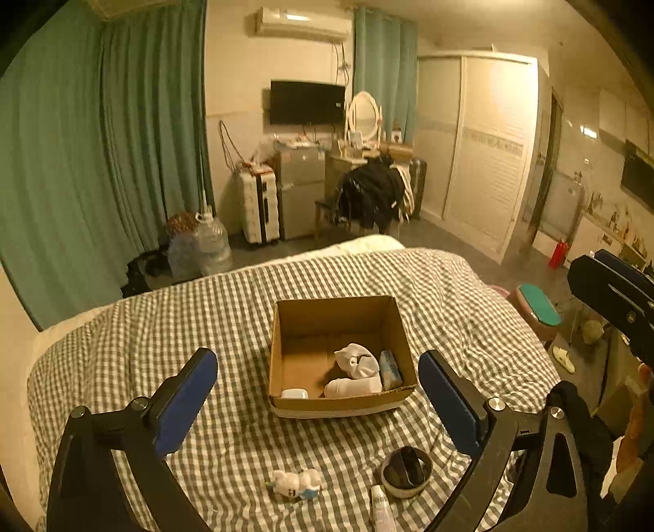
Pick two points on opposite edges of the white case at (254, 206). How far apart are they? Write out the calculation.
True size ≈ 28.6 cm
Edge pixels: (241, 207), (277, 205)
Apparent size = sqrt((277 - 241)^2 + (207 - 205)^2) = 36 px
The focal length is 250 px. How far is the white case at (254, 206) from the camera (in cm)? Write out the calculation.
Distance = focal length * true size / apparent size = 250 * 28.6 / 36 = 198.6 cm
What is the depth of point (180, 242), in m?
1.748
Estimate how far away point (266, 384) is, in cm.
43.6
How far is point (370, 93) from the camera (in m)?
2.050
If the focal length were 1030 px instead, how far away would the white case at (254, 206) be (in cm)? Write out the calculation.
Distance = focal length * true size / apparent size = 1030 * 28.6 / 36 = 818.3 cm
